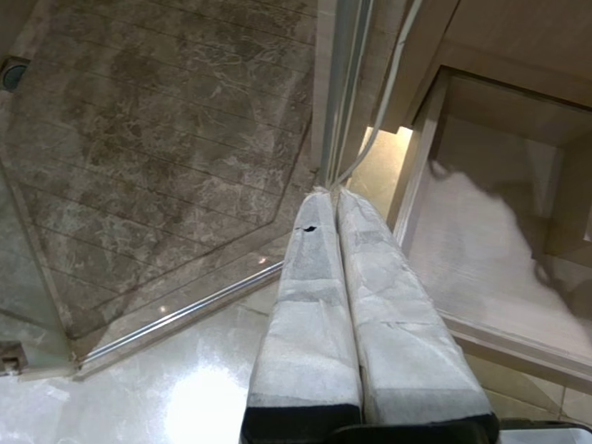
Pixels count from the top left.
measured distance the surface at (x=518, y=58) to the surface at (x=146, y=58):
813 millimeters
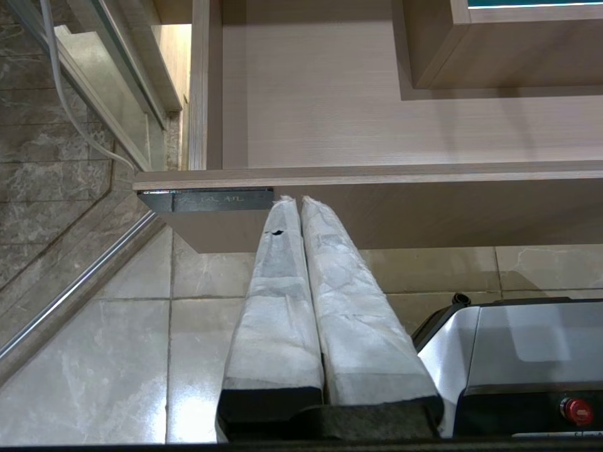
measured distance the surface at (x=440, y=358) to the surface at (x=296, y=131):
300 millimeters
